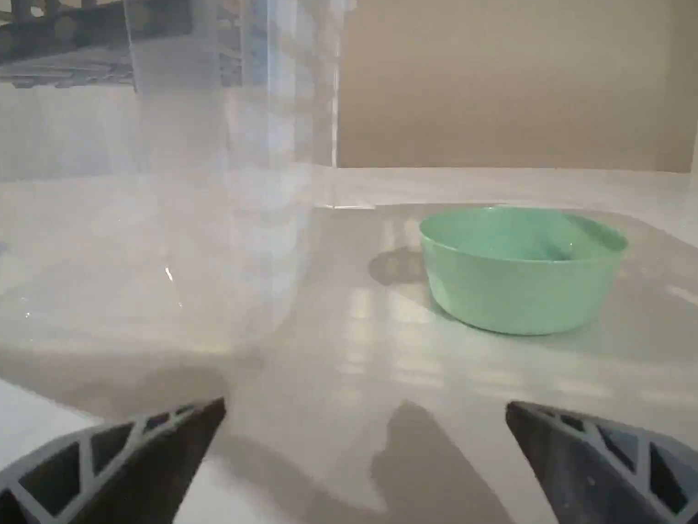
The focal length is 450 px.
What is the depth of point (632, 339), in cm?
22.9
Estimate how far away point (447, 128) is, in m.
1.12
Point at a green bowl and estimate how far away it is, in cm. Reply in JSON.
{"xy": [506, 269], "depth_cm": 20.9}
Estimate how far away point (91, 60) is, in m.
0.16
